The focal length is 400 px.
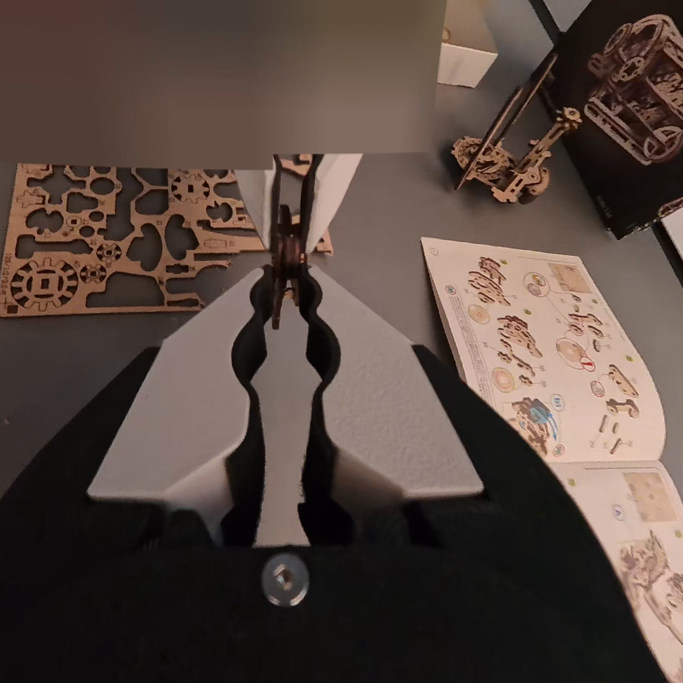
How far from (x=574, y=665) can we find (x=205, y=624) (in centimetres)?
4.1

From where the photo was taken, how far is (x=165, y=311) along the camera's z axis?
203 millimetres

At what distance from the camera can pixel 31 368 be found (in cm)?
17.3

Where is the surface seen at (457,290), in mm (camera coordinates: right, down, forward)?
(74, -37, 275)

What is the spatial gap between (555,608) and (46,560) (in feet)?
0.224

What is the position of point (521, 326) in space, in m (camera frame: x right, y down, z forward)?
(0.114, -0.013, 0.277)

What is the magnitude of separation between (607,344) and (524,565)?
0.278 metres

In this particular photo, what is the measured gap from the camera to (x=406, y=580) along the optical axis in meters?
0.055

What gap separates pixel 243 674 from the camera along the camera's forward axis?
4.5 centimetres

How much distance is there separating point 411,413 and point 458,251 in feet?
0.782

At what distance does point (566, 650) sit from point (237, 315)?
84mm

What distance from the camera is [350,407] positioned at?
8.2 centimetres

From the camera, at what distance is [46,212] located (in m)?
0.197

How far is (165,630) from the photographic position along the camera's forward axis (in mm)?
47

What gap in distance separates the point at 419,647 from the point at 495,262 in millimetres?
287

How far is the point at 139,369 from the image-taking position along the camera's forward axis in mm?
84

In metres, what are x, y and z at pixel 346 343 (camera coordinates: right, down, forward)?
(0.000, 0.000, 0.097)

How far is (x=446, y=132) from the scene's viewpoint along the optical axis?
13.34 inches
